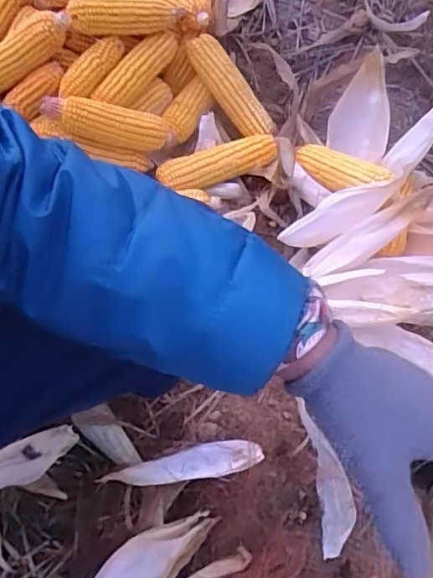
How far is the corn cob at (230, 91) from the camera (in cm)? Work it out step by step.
Endpoints: (194, 36), (261, 134)
True size: about 19.6 cm
Apparent size = sqrt((261 - 194)^2 + (134 - 36)^2) = 119 px
Focal length: about 550 px
Distance from the camera = focal length * true size / apparent size = 550 * 19.6 / 119 = 90.6 cm
